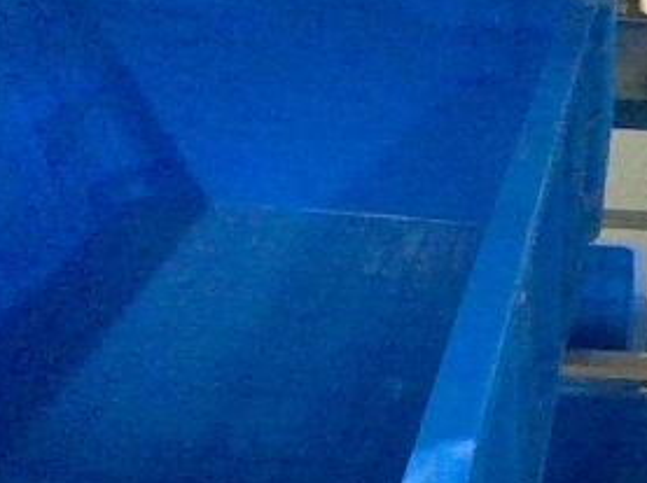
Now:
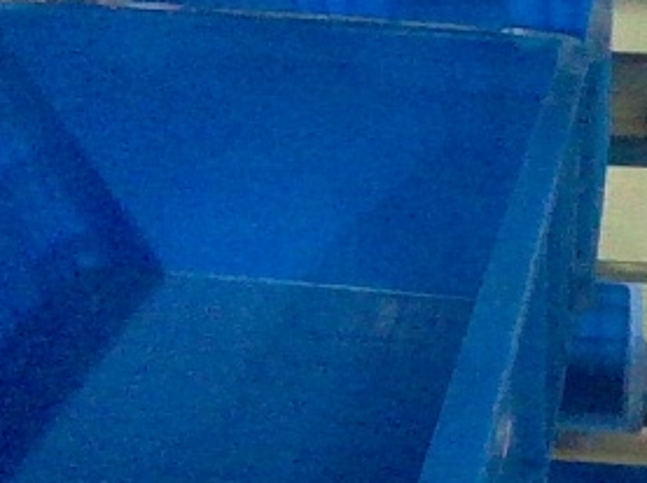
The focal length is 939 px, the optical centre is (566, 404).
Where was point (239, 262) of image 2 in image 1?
[275, 193]
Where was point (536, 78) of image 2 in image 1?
[548, 17]
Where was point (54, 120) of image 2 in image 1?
[110, 57]
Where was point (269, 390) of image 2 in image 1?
[306, 301]
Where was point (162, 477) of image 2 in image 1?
[212, 371]
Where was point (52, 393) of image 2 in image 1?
[109, 302]
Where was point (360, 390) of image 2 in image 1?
[388, 302]
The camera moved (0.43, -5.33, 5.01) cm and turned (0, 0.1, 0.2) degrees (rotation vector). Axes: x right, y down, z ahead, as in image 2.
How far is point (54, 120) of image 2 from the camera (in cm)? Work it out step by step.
Same point in image 1: (110, 57)
Lens distortion: small
Without the rotation = (110, 57) rotated by (0, -0.1, -0.2) degrees = (107, 58)
Parallax in y = 58 - 120 = -62 px
Pixels from centre = 58 - 404 = -346 px
Depth = (focal length * move down - pixels from centre * move ahead) / parallax = (939 * (-5.33) - (-346) * 5.01) / (-62) = (-5004.87 - (-1733.46)) / (-62) = -3271.41 / (-62) = 52.8 cm
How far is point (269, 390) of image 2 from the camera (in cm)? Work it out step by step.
Same point in image 1: (306, 301)
Lens distortion: small
Without the rotation = (306, 301) rotated by (0, -0.1, -0.2) degrees = (304, 302)
Parallax in y = 302 - 390 = -88 px
Pixels from centre = 302 - 404 = -102 px
Depth = (focal length * move down - pixels from centre * move ahead) / parallax = (939 * (-5.33) - (-102) * 5.01) / (-88) = (-5004.87 - (-511.02)) / (-88) = -4493.85 / (-88) = 51.1 cm
